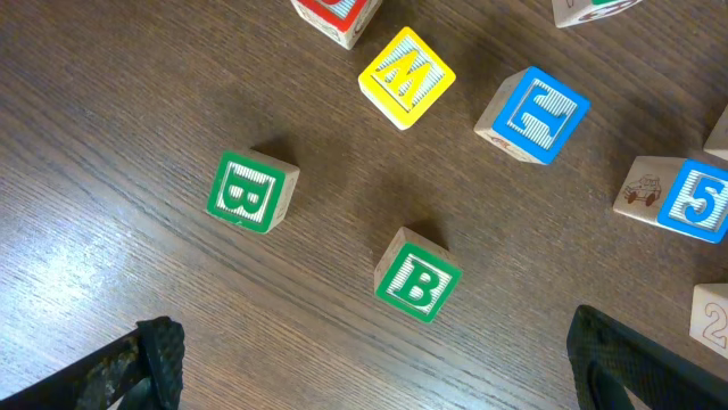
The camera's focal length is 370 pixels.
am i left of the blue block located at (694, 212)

Yes.

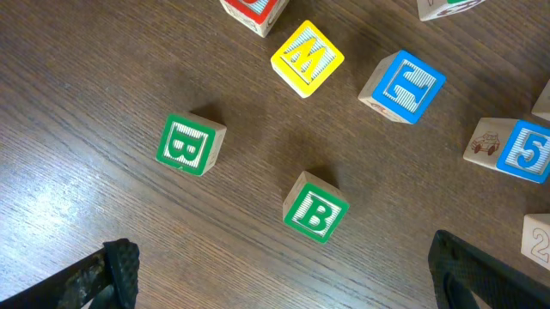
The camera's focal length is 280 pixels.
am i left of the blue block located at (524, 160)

Yes.

